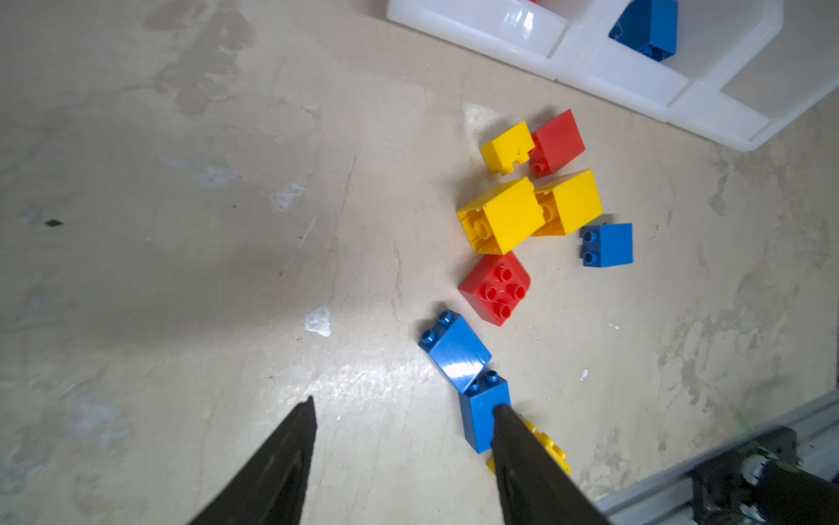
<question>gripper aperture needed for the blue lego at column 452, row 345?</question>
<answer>42 mm</answer>
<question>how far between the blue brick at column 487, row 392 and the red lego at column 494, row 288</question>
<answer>67 mm</answer>
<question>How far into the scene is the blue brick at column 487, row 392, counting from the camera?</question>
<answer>199 mm</answer>
